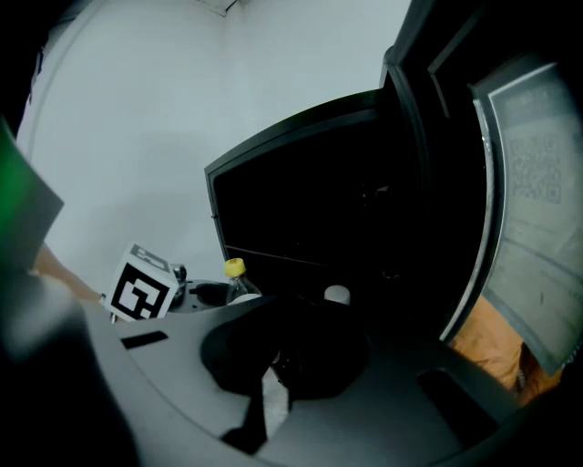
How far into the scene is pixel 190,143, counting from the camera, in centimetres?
48.7

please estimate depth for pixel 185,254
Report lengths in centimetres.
50.6

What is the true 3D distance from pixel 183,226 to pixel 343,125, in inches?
25.6

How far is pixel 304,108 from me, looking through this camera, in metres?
0.422

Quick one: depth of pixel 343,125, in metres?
0.110

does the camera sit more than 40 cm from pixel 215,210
no

